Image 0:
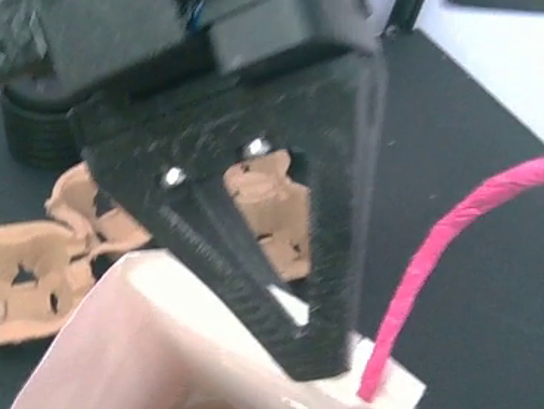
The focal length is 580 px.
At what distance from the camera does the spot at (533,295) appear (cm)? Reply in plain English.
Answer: The z-distance from the camera to the spot at (533,295) is 56.1 cm.
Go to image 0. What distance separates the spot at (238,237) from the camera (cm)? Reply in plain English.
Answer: The z-distance from the camera to the spot at (238,237) is 14.8 cm.
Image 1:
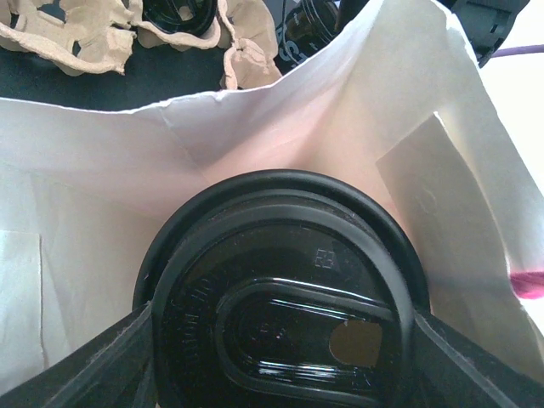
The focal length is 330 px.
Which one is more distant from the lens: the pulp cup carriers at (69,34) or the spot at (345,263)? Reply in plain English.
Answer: Checking the pulp cup carriers at (69,34) against the spot at (345,263), the farther from the camera turns out to be the pulp cup carriers at (69,34).
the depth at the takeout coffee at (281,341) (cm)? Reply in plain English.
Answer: From where the picture was taken, the takeout coffee at (281,341) is about 9.0 cm away.
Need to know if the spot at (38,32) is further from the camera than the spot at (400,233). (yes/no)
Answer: Yes.
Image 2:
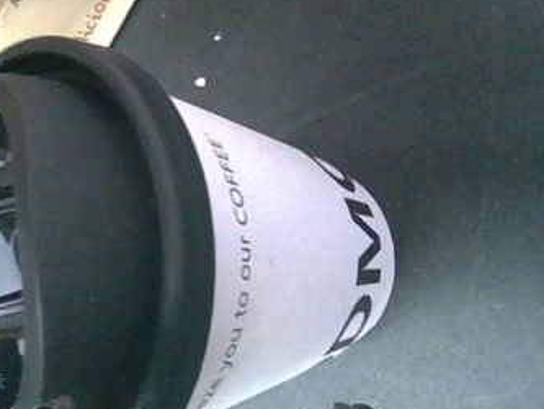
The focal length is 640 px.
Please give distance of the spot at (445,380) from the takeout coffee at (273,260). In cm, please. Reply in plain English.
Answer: The direct distance between the spot at (445,380) and the takeout coffee at (273,260) works out to 8.6 cm.
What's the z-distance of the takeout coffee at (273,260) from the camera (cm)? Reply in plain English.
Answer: The takeout coffee at (273,260) appears at a camera distance of 12.5 cm.
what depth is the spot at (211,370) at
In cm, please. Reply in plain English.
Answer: The spot at (211,370) has a depth from the camera of 11.2 cm.
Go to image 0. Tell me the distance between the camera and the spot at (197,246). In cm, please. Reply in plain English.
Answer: Looking through the camera, the spot at (197,246) is about 13.9 cm away.
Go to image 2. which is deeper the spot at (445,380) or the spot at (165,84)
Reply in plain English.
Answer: Of the pair the spot at (445,380) and the spot at (165,84), the one farther out is the spot at (165,84).
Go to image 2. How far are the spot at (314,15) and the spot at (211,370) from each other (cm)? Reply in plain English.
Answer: The distance from the spot at (314,15) to the spot at (211,370) is 14.1 cm.
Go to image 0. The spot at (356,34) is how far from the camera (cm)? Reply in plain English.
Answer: The spot at (356,34) appears at a camera distance of 11.8 cm.
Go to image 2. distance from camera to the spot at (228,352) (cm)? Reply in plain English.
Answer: The spot at (228,352) is at a depth of 11.5 cm.
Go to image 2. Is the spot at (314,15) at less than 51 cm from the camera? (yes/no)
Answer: Yes.
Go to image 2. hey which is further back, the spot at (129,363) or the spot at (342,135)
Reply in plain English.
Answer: Of the spot at (129,363) and the spot at (342,135), the camera is farther from the spot at (342,135).
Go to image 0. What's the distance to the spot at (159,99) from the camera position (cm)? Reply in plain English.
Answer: The scene depth at the spot at (159,99) is 12.4 cm.
